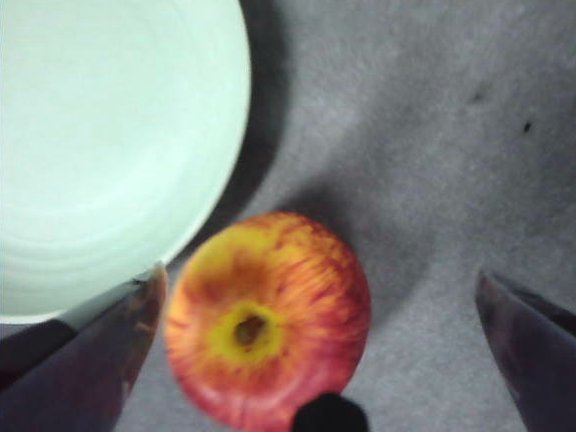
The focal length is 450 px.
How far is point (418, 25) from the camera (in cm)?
19.8
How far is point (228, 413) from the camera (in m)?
0.136
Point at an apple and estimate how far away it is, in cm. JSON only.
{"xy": [267, 325], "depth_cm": 14.1}
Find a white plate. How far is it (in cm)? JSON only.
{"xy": [126, 67], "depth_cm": 20.5}
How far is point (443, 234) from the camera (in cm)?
19.6
